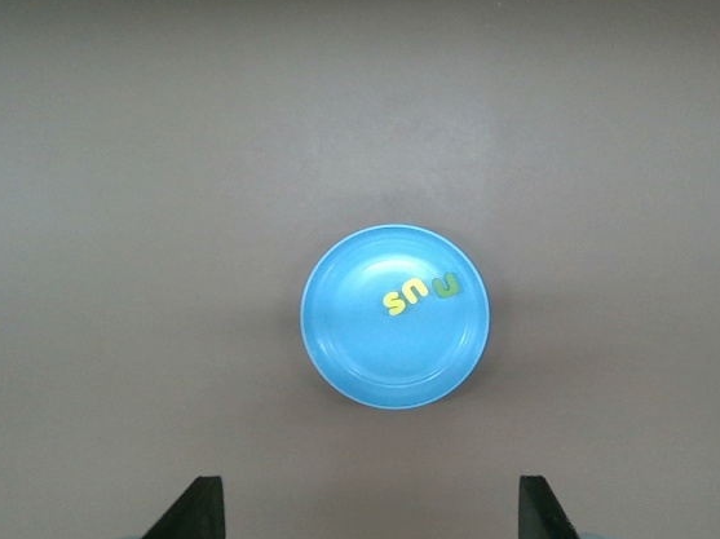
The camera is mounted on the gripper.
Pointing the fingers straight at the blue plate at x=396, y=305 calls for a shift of 0.1 centimeters to the right and 2.1 centimeters up.
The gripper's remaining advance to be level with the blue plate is 37.5 centimeters.
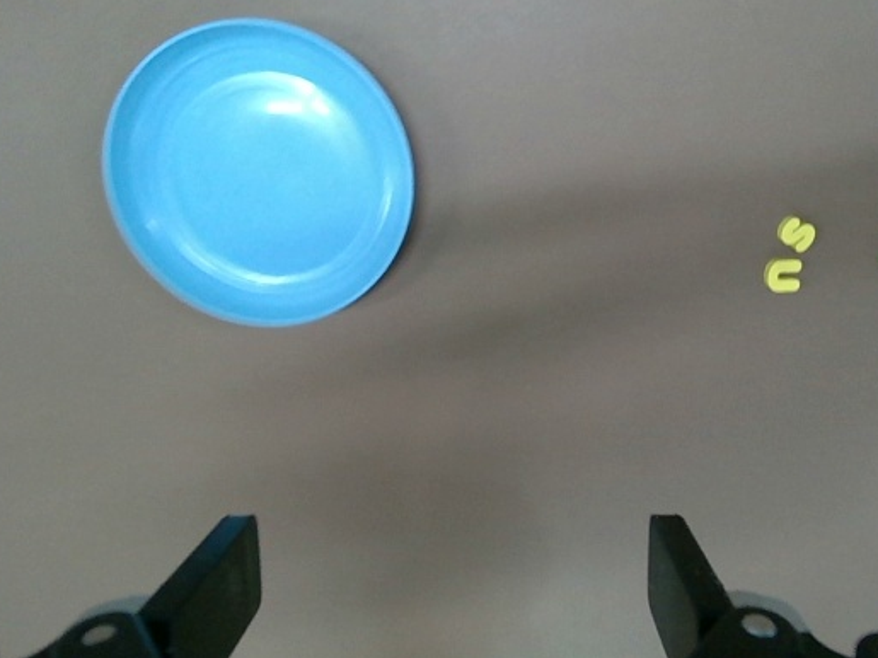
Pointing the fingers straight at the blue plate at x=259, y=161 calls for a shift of 14.9 centimeters to the left and 11.7 centimeters up.
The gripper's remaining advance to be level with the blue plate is 28.6 centimeters.
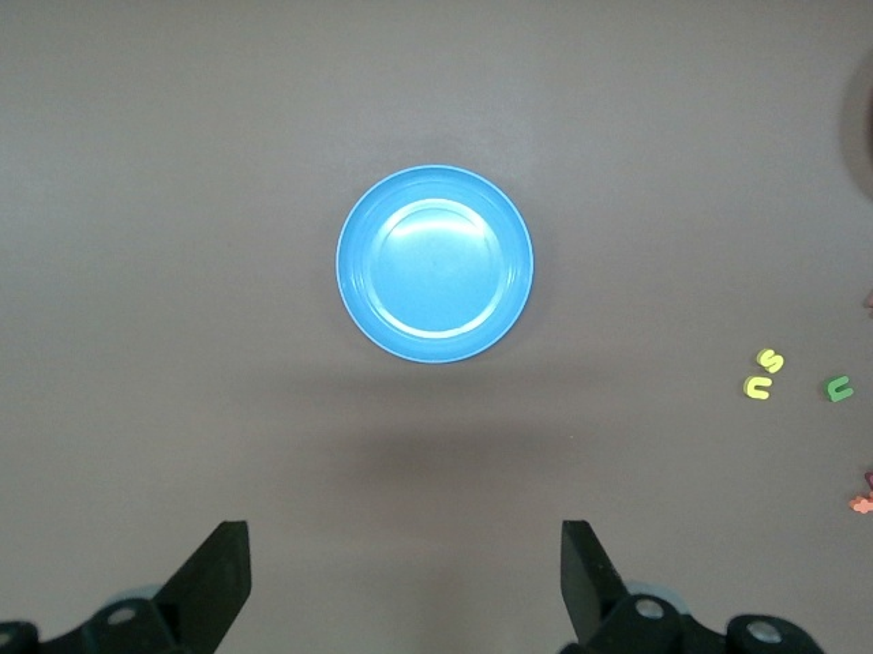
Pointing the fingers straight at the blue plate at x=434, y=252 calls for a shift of 0.3 centimeters to the right and 11.1 centimeters up.
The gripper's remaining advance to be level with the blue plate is 39.0 centimeters.
